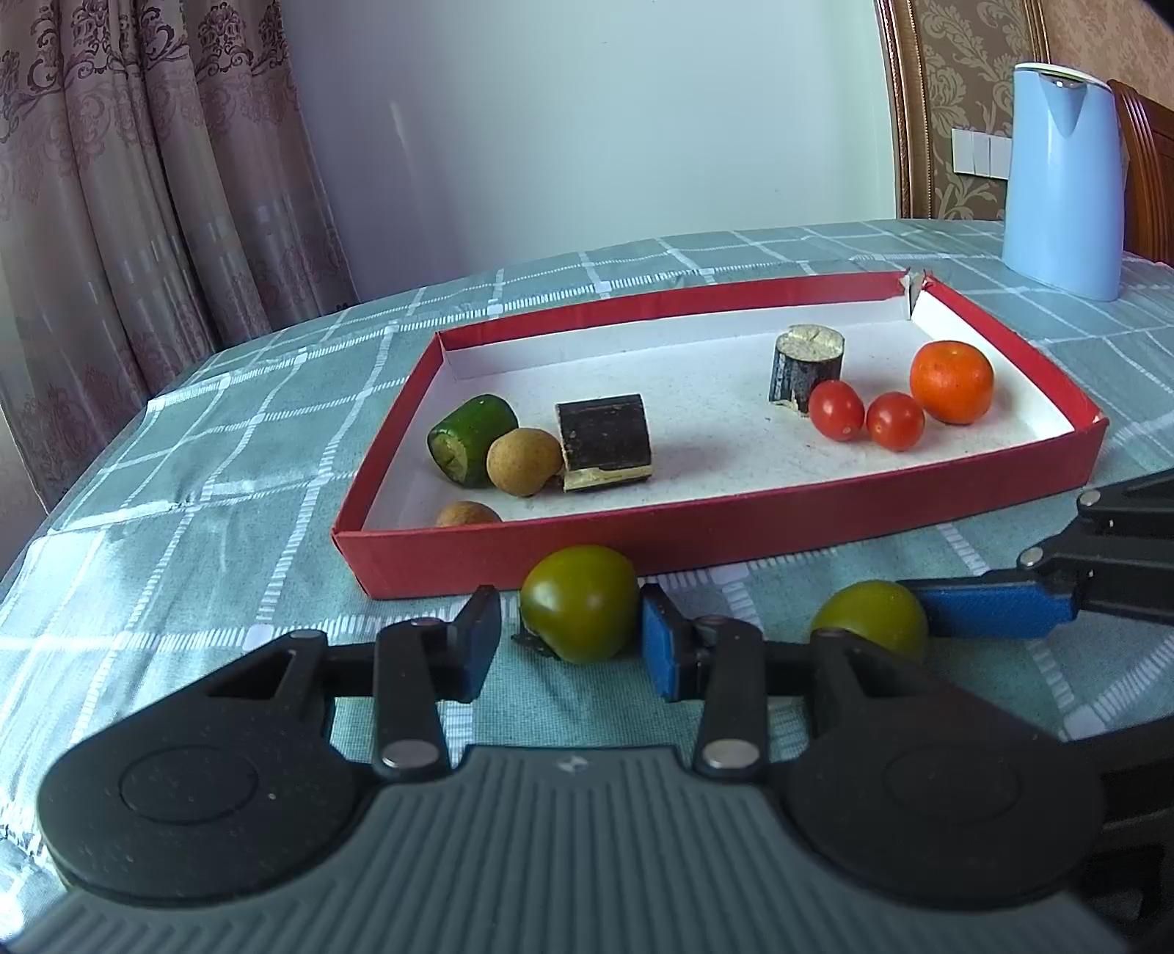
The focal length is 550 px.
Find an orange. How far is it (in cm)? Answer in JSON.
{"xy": [952, 376], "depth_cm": 20.5}
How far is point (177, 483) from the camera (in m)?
0.301
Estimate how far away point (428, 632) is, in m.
0.102
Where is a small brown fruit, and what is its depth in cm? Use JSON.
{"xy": [523, 459], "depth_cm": 21.2}
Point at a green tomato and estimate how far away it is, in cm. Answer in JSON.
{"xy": [580, 597], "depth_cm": 14.0}
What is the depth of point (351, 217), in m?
1.106
